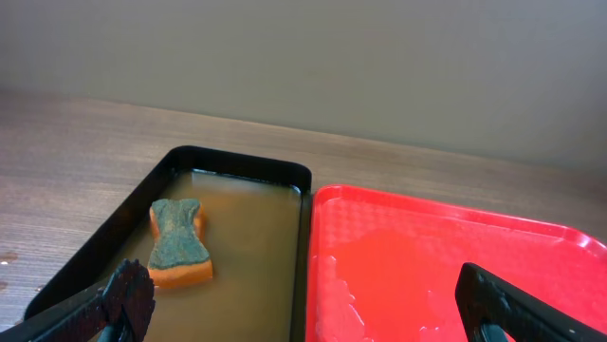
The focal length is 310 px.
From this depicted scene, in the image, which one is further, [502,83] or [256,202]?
[502,83]

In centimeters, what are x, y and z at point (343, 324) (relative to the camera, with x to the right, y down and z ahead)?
(3.5, 13.3, 26.8)

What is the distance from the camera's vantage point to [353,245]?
356mm

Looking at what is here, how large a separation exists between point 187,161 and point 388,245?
28.3cm

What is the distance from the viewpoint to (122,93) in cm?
58.9

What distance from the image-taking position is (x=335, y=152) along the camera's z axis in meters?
0.562

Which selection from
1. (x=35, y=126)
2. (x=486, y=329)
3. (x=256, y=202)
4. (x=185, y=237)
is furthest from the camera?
(x=35, y=126)

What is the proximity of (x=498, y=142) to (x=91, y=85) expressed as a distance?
0.834 meters

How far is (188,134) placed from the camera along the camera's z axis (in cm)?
53.0

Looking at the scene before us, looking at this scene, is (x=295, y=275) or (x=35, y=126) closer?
(x=295, y=275)

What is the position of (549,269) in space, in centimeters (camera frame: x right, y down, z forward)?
(30.4, 12.1, 37.7)

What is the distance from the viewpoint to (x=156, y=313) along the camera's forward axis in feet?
0.808

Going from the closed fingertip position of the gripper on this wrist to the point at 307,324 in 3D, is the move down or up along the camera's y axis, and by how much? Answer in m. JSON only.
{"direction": "down", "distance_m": 0.096}

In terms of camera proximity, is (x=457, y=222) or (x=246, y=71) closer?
(x=457, y=222)

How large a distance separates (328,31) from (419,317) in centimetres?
46.3

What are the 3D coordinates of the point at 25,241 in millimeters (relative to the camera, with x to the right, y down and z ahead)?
(-264, 66, 288)

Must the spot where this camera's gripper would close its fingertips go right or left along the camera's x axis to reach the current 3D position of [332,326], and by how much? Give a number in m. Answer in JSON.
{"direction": "right", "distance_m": 0.025}

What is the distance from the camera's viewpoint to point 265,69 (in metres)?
0.571

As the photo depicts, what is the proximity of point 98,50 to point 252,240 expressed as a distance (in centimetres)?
47.9

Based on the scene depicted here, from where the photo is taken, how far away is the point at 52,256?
0.915 feet

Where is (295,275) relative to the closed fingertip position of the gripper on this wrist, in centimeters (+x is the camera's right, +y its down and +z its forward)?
(-0.8, 6.8, 21.0)

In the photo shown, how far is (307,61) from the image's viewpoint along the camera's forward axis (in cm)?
56.5

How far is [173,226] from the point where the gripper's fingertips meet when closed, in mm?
232

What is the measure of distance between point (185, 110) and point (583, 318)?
662mm

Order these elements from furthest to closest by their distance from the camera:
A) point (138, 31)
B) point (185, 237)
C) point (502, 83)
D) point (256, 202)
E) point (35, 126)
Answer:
1. point (502, 83)
2. point (138, 31)
3. point (35, 126)
4. point (256, 202)
5. point (185, 237)

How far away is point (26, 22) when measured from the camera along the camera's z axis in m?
0.522

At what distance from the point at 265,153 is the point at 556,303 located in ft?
1.389
